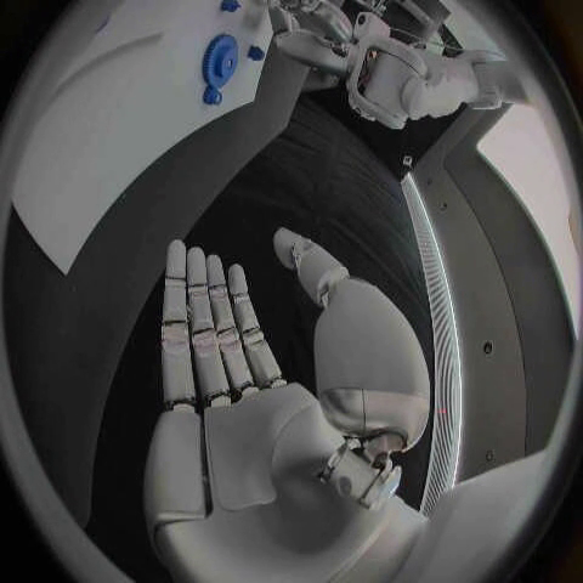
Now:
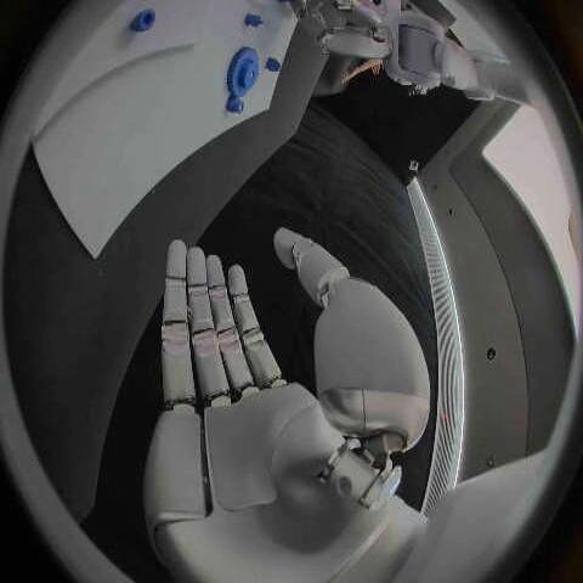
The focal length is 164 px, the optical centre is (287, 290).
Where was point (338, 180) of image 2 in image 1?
[331, 176]
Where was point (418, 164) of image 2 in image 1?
[411, 159]
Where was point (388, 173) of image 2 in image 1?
[382, 169]
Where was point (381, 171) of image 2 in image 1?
[376, 167]
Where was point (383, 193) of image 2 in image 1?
[377, 189]
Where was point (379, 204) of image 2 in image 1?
[373, 200]
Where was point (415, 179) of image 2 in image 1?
[409, 174]
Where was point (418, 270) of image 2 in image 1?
[413, 266]
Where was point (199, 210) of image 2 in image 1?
[181, 210]
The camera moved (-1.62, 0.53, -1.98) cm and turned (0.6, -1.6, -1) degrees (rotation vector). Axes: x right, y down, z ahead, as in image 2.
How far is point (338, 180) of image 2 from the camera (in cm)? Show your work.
In image 1: (331, 176)
Lens distortion: too large to triangulate
Depth: about 118.2 cm
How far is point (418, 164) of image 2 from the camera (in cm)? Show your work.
In image 1: (411, 159)
Lens distortion: too large to triangulate
Depth: about 192.9 cm
